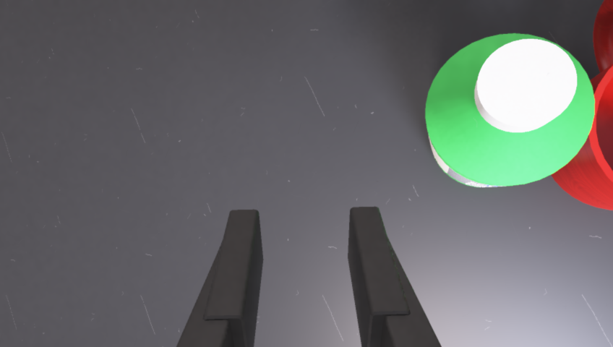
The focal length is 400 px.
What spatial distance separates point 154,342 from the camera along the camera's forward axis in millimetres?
357

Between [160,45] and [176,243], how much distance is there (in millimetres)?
182

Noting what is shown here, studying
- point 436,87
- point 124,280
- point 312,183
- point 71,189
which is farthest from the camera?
point 71,189

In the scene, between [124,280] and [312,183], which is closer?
[312,183]

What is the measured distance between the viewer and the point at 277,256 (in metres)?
0.322

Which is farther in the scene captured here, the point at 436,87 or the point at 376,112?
the point at 376,112

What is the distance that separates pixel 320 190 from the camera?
31.3cm

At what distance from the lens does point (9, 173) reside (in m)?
0.424

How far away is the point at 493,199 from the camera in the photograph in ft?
0.897

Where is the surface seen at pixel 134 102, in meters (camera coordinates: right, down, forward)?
(-0.162, -0.067, 0.375)

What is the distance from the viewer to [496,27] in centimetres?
27.7

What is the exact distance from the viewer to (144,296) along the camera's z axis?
1.189ft

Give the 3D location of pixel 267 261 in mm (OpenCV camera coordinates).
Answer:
(-32, 72, 325)

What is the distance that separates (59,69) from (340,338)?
37.7 cm

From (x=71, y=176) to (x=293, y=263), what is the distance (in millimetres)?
245

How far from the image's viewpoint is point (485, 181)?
7.04 inches

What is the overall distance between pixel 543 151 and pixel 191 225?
0.278m
